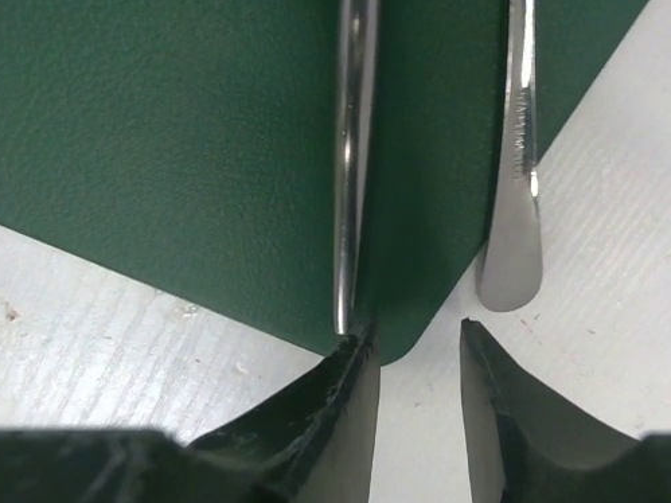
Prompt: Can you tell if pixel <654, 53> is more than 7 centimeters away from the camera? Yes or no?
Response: Yes.

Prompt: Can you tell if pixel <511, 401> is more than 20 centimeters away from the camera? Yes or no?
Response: No.

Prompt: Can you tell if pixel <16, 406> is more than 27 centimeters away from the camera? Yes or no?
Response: No.

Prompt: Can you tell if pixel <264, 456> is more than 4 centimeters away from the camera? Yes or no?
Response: Yes.

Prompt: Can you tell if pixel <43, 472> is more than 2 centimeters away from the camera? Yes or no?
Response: Yes.

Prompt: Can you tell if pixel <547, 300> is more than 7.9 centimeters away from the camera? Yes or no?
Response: Yes.

